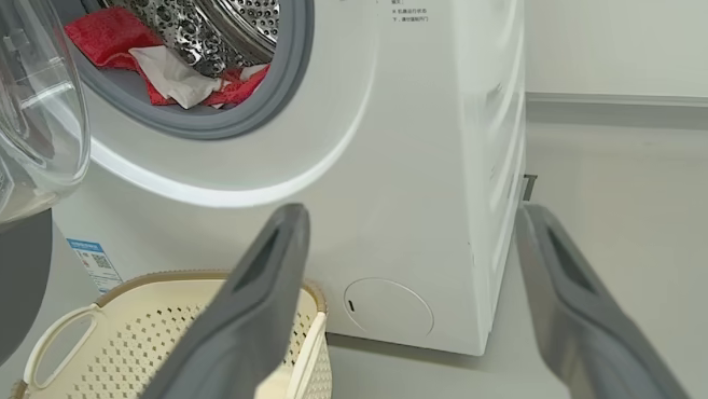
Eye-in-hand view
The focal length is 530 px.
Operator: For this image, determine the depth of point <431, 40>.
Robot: Measured from the camera, point <431, 40> is 39.4 centimetres away.
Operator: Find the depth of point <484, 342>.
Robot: The camera sees point <484, 342> at a depth of 57.3 centimetres.
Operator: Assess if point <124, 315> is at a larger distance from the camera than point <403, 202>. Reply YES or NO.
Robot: YES
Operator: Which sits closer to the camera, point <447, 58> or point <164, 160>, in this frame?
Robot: Comparing point <447, 58> and point <164, 160>, the smaller distance from the camera belongs to point <447, 58>.
